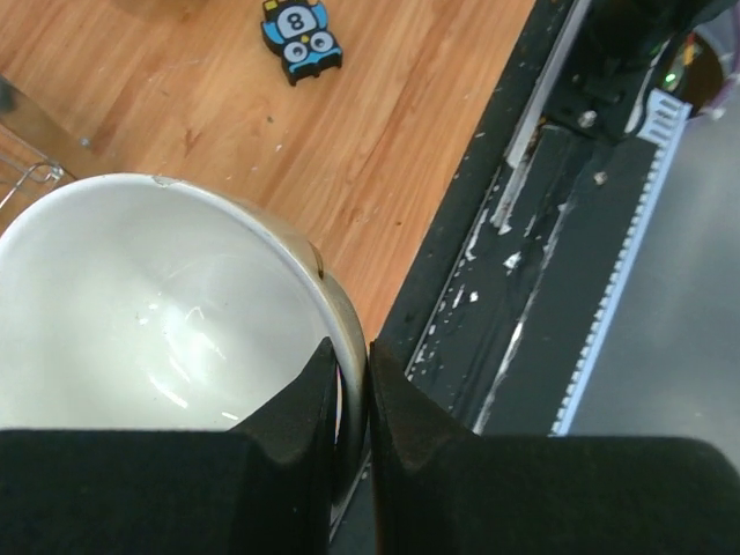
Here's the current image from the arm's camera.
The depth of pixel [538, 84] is 43.4 cm.
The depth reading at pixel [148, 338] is 17.5 cm.
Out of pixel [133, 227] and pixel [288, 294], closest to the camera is pixel [133, 227].
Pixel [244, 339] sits 17.7 cm from the camera.
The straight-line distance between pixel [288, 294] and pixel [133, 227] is 5.3 cm.
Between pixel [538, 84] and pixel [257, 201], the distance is 26.0 cm.
